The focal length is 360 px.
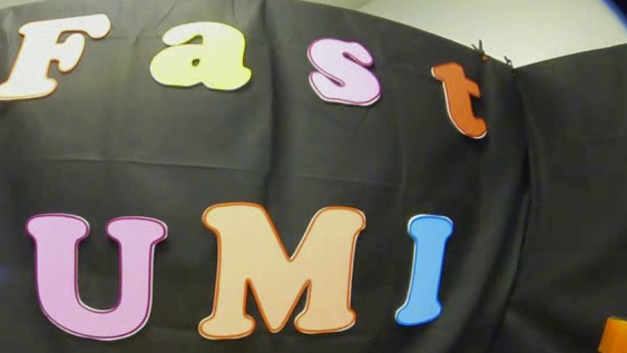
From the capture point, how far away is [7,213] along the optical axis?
53.7 centimetres

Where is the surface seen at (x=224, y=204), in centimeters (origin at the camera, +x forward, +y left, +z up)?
(68.7, 17.6, -6.2)

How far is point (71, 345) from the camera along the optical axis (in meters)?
0.516

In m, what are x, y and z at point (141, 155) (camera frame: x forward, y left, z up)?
(0.663, 0.340, 0.058)

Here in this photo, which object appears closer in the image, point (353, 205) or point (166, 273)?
point (166, 273)

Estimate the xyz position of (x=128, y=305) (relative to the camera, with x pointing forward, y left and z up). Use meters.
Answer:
(0.578, 0.351, -0.284)

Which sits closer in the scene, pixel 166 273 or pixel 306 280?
pixel 166 273

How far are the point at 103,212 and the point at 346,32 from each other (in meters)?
0.807

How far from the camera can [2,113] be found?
1.915 feet

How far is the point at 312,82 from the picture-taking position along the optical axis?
831mm

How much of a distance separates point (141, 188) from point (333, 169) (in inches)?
16.16

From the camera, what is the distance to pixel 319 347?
0.691 m

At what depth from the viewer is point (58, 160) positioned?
60.2 centimetres

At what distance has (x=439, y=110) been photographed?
3.030 feet

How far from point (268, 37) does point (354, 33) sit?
0.250m

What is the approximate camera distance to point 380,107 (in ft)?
2.864

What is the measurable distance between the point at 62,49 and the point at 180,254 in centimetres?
63.9

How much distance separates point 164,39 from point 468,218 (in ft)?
2.912

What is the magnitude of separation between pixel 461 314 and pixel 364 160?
500 mm

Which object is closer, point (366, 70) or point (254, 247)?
point (254, 247)

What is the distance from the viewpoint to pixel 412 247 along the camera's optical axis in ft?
2.650
